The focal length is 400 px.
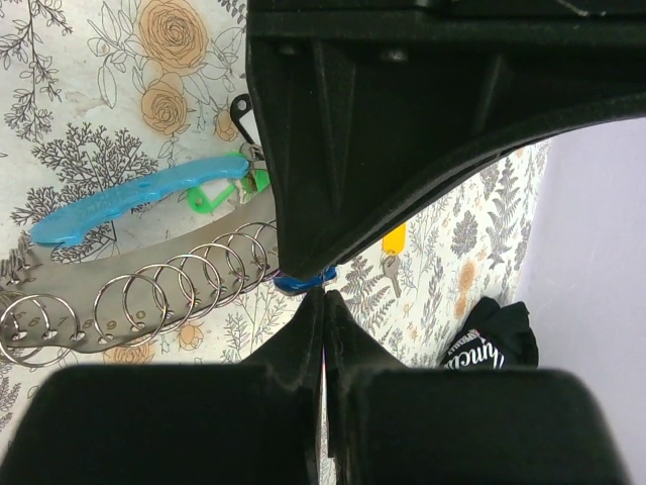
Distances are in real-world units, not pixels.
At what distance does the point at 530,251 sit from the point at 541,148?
0.538 feet

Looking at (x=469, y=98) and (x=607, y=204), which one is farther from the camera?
(x=607, y=204)

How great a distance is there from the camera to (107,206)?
0.196m

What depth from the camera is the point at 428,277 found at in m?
0.447

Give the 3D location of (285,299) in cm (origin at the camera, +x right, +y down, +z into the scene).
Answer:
(-3.3, 4.1, 31.1)

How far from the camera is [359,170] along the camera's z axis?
10.4 centimetres

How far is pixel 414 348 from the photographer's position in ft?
1.500

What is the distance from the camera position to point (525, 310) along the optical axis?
569 mm

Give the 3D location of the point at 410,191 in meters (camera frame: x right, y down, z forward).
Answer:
(0.020, -0.013, 0.094)

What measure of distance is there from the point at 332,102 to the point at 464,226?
41.9 centimetres

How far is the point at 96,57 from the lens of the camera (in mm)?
196

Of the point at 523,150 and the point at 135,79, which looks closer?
the point at 135,79

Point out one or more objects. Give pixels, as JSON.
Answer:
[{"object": "keys", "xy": [304, 282]}, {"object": "keyring", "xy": [167, 293]}, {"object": "blue strap", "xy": [132, 205]}]

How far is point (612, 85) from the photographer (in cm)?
6.5

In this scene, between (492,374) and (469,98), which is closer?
(492,374)

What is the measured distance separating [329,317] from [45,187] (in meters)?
0.170

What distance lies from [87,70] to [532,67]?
20.7cm

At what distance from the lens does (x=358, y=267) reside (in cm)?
36.4
